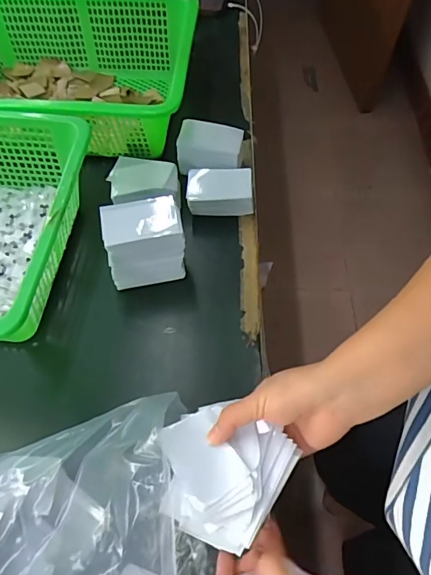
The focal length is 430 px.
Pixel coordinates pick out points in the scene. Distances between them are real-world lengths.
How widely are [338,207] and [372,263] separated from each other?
235 millimetres

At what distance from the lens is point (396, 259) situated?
1.458 metres

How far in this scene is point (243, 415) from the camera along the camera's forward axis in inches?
14.43

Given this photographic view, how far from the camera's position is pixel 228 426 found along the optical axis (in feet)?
1.219

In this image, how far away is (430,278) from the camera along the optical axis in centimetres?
33.4

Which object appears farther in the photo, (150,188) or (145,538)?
(150,188)

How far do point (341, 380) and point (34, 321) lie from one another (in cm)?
36.5

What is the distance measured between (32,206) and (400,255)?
1246 mm

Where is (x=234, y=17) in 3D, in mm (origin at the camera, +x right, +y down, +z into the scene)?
(39, -545, 864)

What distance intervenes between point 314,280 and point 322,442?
1.112 meters

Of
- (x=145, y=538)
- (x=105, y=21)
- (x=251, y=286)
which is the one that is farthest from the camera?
(x=105, y=21)

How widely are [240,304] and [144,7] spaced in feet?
1.723

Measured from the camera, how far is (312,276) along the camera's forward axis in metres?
1.443

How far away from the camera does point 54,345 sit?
54.9 centimetres

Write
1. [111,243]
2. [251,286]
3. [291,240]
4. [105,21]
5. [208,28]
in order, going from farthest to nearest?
[291,240], [208,28], [105,21], [251,286], [111,243]

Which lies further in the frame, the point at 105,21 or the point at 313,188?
the point at 313,188

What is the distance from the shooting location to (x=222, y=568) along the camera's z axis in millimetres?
363

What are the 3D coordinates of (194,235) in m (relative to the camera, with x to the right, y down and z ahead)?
(-0.031, -0.075, 0.613)

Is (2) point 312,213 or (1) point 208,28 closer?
(1) point 208,28

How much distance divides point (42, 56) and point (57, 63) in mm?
32

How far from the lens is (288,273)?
4.741ft

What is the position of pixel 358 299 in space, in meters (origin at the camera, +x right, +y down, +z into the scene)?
(0.473, 0.040, 1.420)

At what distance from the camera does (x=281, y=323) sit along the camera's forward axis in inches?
57.66
